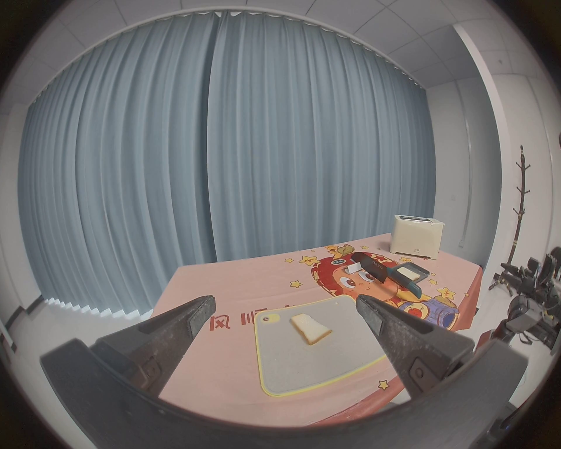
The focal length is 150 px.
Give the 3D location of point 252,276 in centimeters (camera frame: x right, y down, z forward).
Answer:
(-9.5, 17.6, 49.8)

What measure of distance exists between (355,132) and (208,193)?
136.1cm

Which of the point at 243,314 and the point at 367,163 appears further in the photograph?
the point at 367,163

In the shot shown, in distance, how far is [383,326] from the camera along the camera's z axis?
0.203 ft

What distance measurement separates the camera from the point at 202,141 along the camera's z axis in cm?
87.4

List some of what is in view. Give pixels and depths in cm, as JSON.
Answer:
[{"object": "bread", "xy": [312, 329], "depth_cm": 27.3}]

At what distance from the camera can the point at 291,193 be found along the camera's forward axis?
114.1cm

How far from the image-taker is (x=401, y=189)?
1.52 meters

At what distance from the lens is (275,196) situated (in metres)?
1.12

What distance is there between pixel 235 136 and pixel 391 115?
1751mm

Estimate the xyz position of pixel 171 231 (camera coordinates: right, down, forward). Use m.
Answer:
(-0.773, 0.045, 0.938)

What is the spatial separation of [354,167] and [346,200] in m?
0.31

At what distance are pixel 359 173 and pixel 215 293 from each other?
1459mm

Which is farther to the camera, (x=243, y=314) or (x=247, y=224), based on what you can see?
(x=247, y=224)

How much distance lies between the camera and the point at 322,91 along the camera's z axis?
1032mm

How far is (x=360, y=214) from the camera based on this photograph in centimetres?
141.6

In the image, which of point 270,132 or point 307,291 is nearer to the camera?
point 307,291

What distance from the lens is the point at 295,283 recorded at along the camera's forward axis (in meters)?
0.46
